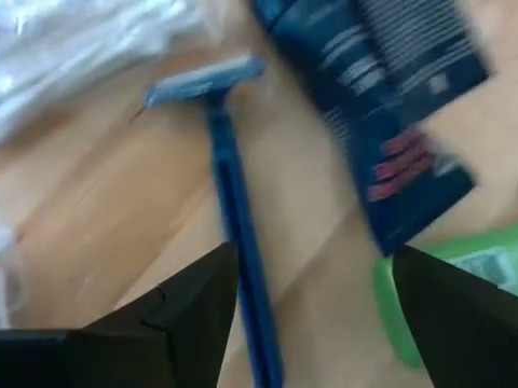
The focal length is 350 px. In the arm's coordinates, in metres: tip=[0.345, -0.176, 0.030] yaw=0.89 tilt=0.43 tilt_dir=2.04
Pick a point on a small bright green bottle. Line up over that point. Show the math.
Small bright green bottle: at (498, 274)
Spot straight below the gripper: (304, 252)
Offset right in the image: about 0.058 m
Offset up in the image: about -0.005 m
Image right, in the arm's axes = (cos(yaw), sin(yaw)) = (cos(0.89), sin(0.89)) = (0.629, 0.777)
Image up, in the arm's axes = (-sin(yaw), cos(yaw)) = (-0.777, 0.629)
Move = offset right * image right + offset up * image up = 0.058 * (0.629, 0.777) + (-0.005) * (-0.777, 0.629) = (0.040, 0.042) m
Goal = tip + move = (0.345, -0.176) + (0.040, 0.042) = (0.385, -0.134) m
Distance to move = sqrt(0.040^2 + 0.042^2) = 0.058 m
Already lined up (within 0.02 m)? 0.058 >= 0.02, so no
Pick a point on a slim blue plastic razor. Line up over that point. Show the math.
Slim blue plastic razor: at (235, 210)
Spot straight below the gripper: (304, 252)
Offset right in the image: about -0.025 m
Offset up in the image: about 0.016 m
Image right, in the arm's axes = (cos(yaw), sin(yaw)) = (cos(0.89), sin(0.89)) = (0.629, 0.777)
Image up, in the arm's axes = (-sin(yaw), cos(yaw)) = (-0.777, 0.629)
Move = offset right * image right + offset up * image up = -0.025 * (0.629, 0.777) + 0.016 * (-0.777, 0.629) = (-0.028, -0.009) m
Goal = tip + move = (0.345, -0.176) + (-0.028, -0.009) = (0.317, -0.185) m
Distance to move = sqrt((-0.028)^2 + (-0.009)^2) = 0.029 m
Already lined up (within 0.02 m)? 0.029 >= 0.02, so no
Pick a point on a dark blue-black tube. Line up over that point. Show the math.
Dark blue-black tube: at (390, 97)
Spot straight below the gripper: (304, 252)
Offset right in the image: about 0.021 m
Offset up in the image: about 0.050 m
Image right, in the arm's axes = (cos(yaw), sin(yaw)) = (cos(0.89), sin(0.89)) = (0.629, 0.777)
Image up, in the arm's axes = (-sin(yaw), cos(yaw)) = (-0.777, 0.629)
Move = offset right * image right + offset up * image up = 0.021 * (0.629, 0.777) + 0.050 * (-0.777, 0.629) = (-0.026, 0.048) m
Goal = tip + move = (0.345, -0.176) + (-0.026, 0.048) = (0.319, -0.128) m
Distance to move = sqrt((-0.026)^2 + 0.048^2) = 0.055 m
Already lined up (within 0.02 m)? 0.055 >= 0.02, so no
